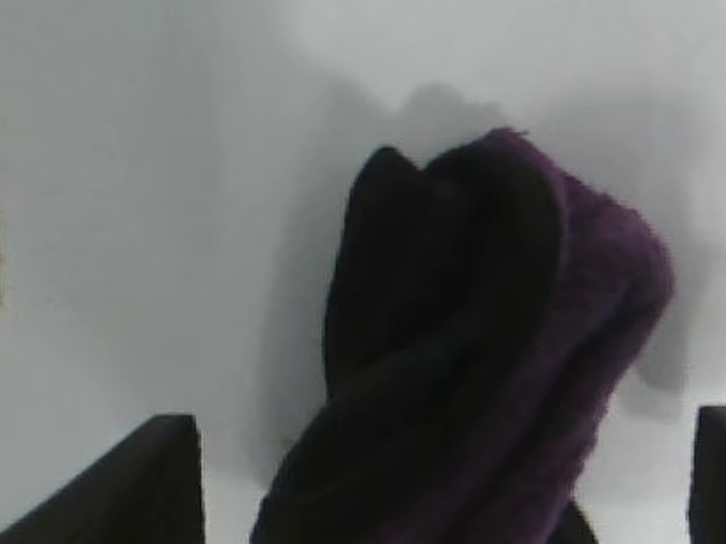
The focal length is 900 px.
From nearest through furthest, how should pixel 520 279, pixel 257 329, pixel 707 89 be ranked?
1. pixel 520 279
2. pixel 707 89
3. pixel 257 329

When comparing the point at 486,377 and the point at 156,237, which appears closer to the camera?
the point at 486,377

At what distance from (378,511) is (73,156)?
8.2 cm

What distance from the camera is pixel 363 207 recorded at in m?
0.12

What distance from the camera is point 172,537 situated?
11.1cm

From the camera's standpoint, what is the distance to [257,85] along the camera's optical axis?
15.1cm

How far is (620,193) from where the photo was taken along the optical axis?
14.1cm

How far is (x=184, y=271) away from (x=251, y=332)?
1.6 centimetres

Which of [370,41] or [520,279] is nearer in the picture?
[520,279]

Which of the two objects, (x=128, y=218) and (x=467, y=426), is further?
(x=128, y=218)

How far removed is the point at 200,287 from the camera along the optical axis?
16.0cm

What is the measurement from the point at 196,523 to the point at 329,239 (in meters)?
0.05

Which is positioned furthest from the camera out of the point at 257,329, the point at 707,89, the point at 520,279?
the point at 257,329

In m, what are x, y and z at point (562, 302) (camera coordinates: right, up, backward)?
(0.026, -0.004, -0.116)

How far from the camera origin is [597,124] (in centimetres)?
14.0

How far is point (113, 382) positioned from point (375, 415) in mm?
64

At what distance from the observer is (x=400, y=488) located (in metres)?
0.12

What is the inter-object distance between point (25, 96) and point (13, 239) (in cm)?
2.5

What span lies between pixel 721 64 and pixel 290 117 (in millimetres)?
69

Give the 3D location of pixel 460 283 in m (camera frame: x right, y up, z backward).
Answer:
(0.013, -0.002, -0.119)

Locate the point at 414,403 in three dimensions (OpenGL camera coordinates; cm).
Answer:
(0.7, -1.7, -12.0)

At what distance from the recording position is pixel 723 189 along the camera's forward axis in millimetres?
138

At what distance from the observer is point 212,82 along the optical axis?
0.15m
